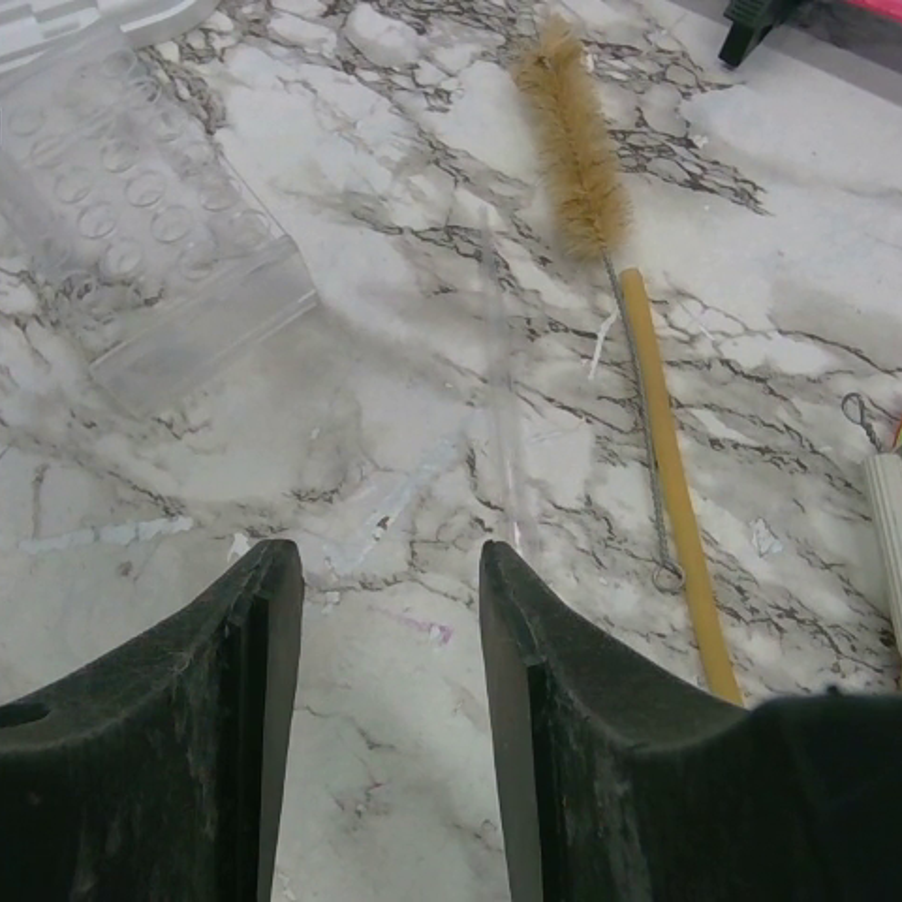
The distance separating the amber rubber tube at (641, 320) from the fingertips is 153 millimeters.
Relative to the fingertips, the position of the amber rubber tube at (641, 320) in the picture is higher.
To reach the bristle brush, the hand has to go right.
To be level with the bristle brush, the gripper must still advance 157 millimeters.
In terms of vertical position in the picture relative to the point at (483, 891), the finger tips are further up.
